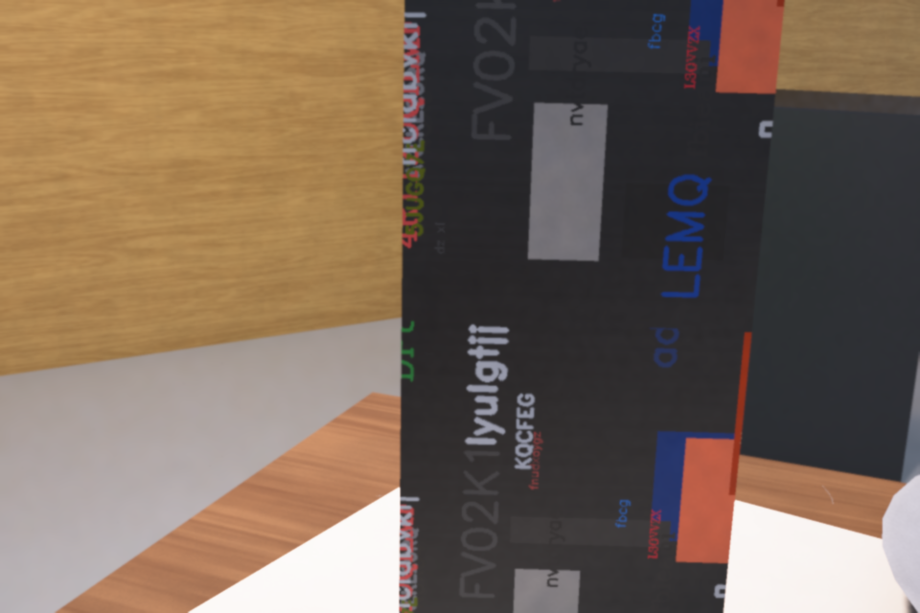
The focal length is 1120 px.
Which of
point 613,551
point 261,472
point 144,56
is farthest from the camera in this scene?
point 144,56

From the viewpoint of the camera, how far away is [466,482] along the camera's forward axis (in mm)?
229

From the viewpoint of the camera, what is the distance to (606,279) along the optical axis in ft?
0.711

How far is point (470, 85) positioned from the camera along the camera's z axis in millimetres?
207

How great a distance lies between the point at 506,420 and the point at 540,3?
0.081 m

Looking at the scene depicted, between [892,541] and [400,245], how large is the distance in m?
2.866

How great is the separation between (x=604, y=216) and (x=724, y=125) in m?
0.028

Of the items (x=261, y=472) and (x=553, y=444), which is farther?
(x=261, y=472)

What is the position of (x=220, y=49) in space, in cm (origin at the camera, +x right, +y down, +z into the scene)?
(-59.1, -63.6, 275.7)

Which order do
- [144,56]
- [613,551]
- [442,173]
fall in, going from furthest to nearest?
[144,56]
[613,551]
[442,173]

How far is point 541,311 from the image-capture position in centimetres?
21.9

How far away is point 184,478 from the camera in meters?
2.146

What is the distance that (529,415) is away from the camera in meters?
0.225

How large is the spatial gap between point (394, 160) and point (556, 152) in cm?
290.9

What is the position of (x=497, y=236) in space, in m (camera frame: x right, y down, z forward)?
(0.007, -0.014, 0.215)

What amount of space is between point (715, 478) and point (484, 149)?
82 millimetres

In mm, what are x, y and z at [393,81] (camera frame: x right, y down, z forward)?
(-181, -610, 3027)

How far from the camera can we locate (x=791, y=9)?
146.98 inches

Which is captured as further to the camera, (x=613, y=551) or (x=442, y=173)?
(x=613, y=551)

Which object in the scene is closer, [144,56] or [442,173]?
[442,173]

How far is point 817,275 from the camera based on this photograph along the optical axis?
2143mm

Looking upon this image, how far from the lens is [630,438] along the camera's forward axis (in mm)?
226
